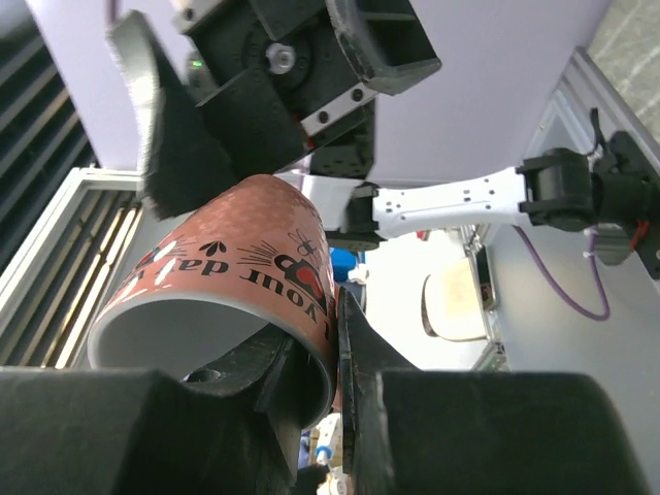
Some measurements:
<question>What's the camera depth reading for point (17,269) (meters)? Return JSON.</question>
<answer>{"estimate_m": 0.674}</answer>
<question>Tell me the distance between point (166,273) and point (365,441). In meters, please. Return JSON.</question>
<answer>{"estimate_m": 0.086}</answer>
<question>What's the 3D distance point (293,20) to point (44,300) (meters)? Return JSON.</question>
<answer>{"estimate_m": 3.107}</answer>
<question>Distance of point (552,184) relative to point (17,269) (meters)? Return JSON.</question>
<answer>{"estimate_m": 0.820}</answer>
